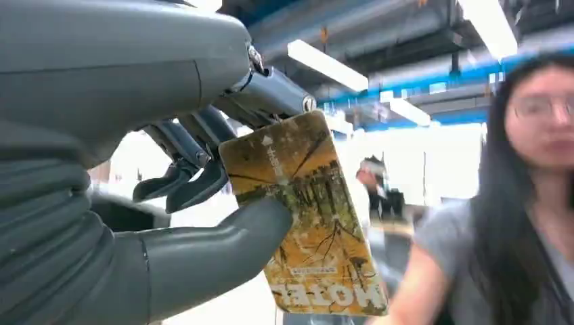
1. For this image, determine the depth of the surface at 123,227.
It's about 71.8 cm away.
